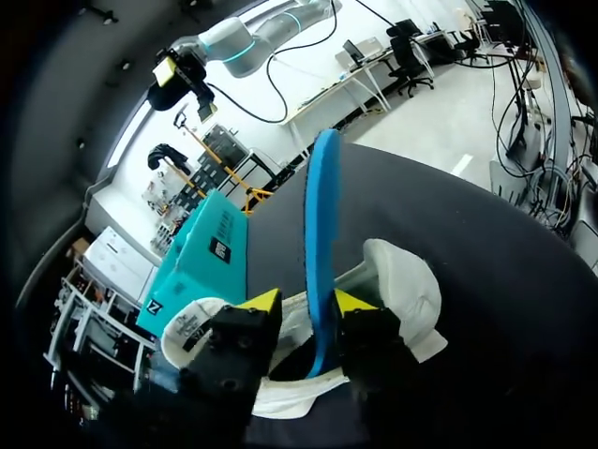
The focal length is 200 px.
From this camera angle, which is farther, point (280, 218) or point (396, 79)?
point (396, 79)

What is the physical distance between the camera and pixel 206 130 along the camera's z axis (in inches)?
98.00

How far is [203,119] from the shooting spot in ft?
0.733

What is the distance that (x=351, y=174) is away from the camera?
1.312 feet

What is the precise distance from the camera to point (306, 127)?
111.58 inches

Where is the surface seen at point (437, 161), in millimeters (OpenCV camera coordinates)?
(1069, -481, 1198)

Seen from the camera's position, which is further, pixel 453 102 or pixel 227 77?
pixel 227 77

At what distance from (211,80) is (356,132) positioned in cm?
232.2

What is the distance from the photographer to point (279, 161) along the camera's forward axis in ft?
9.937

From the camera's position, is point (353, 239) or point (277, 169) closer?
point (353, 239)

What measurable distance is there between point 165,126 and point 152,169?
95.3cm

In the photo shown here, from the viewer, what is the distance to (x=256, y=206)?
122.21 inches

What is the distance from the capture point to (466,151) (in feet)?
3.337

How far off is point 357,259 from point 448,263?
122 mm

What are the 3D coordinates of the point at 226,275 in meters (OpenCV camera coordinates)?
(-0.147, 0.102, 0.370)

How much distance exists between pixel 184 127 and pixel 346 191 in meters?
2.384

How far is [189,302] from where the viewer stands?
30.6 centimetres

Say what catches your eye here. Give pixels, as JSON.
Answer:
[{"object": "insole", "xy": [322, 217]}]
